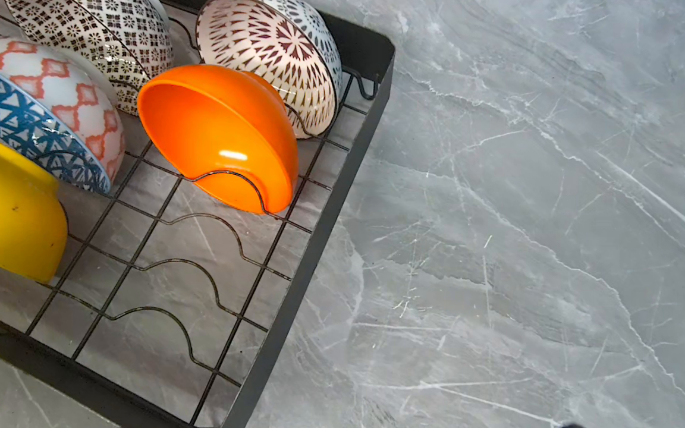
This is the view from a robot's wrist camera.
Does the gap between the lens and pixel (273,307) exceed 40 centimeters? No.
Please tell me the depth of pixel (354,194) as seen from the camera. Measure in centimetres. 33.3 centimeters.
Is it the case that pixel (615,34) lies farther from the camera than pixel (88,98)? Yes.
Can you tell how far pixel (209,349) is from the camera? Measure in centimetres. 29.4 centimeters.
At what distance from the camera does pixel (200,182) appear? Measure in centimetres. 32.1 centimeters.
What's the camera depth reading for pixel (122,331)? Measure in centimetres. 30.1 centimeters.
